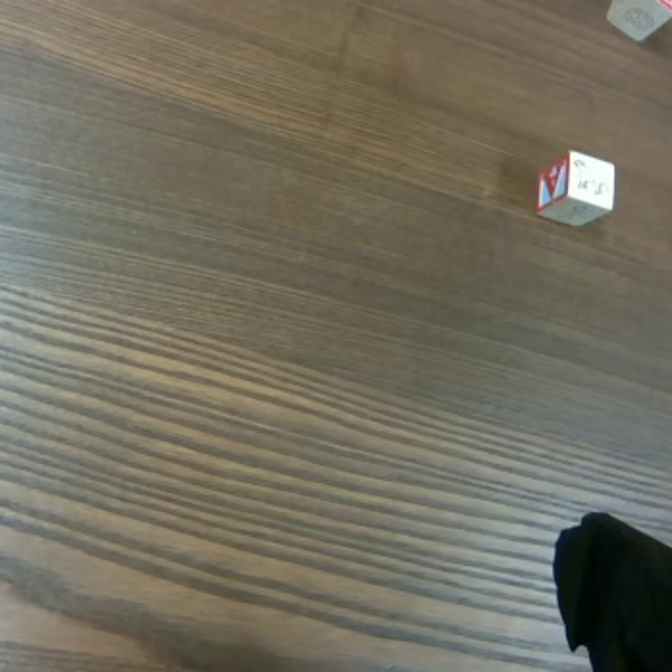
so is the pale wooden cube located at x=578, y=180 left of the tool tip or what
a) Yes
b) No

b

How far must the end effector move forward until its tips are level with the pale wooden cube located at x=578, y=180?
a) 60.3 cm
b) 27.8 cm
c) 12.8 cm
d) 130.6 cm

b

